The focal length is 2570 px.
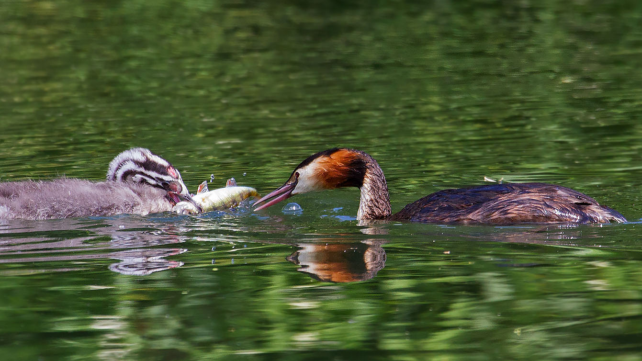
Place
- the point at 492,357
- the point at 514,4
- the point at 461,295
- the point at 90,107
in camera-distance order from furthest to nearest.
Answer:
the point at 514,4, the point at 90,107, the point at 461,295, the point at 492,357

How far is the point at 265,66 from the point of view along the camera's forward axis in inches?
1474

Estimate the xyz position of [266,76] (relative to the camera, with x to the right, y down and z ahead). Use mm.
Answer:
(-759, -1441, 35718)

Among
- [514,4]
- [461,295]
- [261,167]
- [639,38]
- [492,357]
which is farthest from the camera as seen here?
[514,4]

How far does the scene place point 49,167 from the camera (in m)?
24.0

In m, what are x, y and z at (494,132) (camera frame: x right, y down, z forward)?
(1.82, -0.50, 26.88)

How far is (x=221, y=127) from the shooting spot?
2844 centimetres

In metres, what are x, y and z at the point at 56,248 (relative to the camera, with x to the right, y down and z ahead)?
(-1.82, 0.47, 17.73)

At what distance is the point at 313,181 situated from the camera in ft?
65.8

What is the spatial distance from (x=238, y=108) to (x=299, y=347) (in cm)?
1826

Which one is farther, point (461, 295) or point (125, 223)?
point (125, 223)

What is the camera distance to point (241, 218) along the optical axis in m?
19.9

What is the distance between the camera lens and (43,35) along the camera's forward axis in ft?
147

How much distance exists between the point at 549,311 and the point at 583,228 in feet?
13.4

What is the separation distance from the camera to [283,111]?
3045 cm

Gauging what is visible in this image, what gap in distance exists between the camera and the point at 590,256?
16.6 meters

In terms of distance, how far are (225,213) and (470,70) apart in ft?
54.6

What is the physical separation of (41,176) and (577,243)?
726cm

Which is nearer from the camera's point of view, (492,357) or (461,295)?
(492,357)

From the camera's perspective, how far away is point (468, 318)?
541 inches

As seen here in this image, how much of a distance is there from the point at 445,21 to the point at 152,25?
5.52 metres

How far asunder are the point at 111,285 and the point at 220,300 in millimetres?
1047

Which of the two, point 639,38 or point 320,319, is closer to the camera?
point 320,319
